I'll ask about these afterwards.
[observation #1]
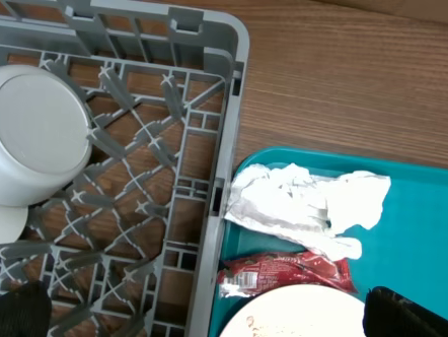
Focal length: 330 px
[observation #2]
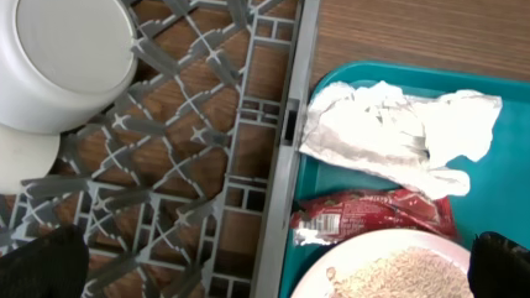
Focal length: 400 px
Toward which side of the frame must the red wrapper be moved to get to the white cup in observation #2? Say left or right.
left

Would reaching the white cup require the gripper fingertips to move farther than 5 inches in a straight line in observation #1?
yes

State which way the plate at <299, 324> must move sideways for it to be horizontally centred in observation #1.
left

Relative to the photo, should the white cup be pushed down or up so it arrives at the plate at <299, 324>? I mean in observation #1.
down

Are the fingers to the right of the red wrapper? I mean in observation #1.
no

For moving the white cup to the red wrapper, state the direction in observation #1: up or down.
down

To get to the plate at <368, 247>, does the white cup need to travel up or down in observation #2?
down

